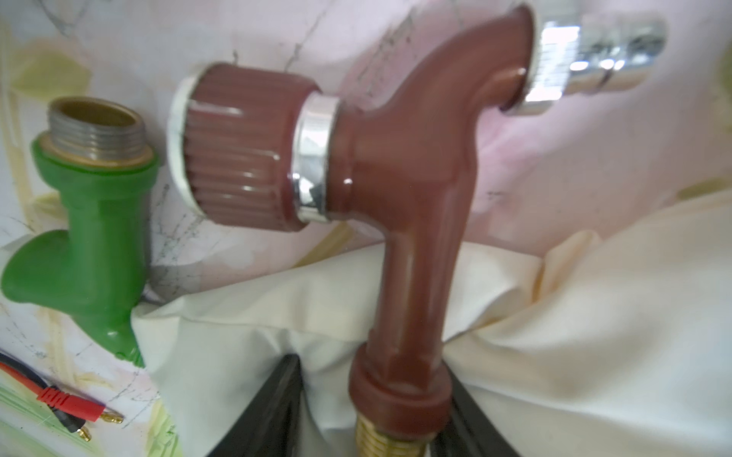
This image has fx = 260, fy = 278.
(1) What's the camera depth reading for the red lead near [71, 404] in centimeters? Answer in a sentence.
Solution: I'd estimate 16 cm.
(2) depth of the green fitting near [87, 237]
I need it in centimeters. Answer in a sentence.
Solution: I'd estimate 8 cm.
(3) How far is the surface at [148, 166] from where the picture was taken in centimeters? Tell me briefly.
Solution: Depth: 8 cm.
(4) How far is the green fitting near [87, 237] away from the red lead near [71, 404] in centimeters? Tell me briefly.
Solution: Just about 15 cm.
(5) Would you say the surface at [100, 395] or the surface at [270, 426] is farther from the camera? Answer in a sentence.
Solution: The surface at [100, 395] is further away.
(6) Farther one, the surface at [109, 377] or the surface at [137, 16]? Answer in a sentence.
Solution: The surface at [109, 377] is the more distant one.
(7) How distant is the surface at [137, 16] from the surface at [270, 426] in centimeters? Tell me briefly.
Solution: ~11 cm
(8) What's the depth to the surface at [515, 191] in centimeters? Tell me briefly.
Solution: 9 cm, roughly.
